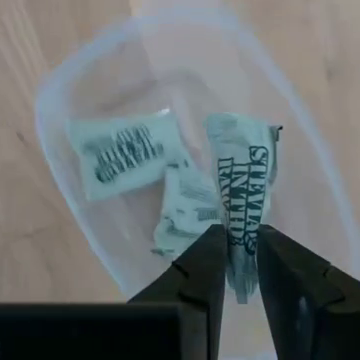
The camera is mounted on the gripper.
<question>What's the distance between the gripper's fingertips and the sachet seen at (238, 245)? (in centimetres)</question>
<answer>0.7 cm</answer>
